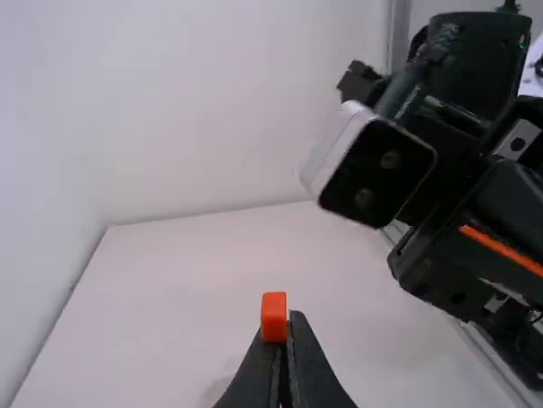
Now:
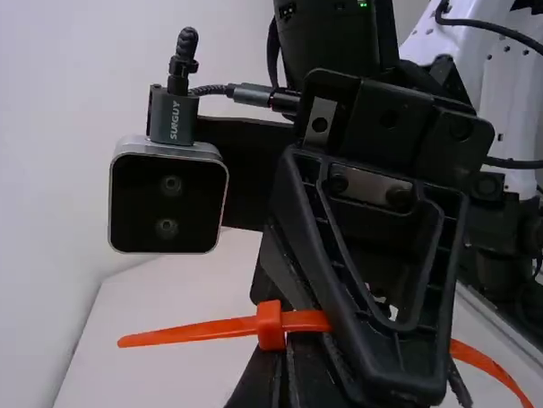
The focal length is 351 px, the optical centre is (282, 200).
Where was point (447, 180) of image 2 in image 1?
moved
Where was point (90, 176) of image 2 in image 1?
[123, 123]
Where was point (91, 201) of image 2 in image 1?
[118, 147]
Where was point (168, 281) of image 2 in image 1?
[175, 242]
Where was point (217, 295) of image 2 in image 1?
[224, 267]
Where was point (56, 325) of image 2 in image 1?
[62, 257]
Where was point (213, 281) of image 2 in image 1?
[221, 253]
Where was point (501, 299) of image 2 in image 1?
[498, 333]
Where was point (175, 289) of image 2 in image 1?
[182, 251]
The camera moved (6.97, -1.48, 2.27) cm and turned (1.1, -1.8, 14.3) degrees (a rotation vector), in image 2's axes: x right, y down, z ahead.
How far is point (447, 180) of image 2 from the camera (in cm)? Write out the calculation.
Match in image 1: it moved, so can't triangulate
Estimated depth ≈ 11.8 cm
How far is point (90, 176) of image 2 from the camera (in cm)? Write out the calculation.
Match in image 1: (123, 123)
Lens distortion: small
Without the rotation = (123, 123) rotated by (-1.1, 1.8, -14.3) degrees = (124, 171)
Disparity in x = 124 - 90 = 34 px
Pixels from centre = 124 - 282 = -158 px
Depth = (focal length * move right - pixels from centre * move ahead) / disparity = (351 * 6.97 - (-158) * 2.27) / 34 = (2446.47 - (-358.66)) / 34 = 2805.13 / 34 = 82.5 cm
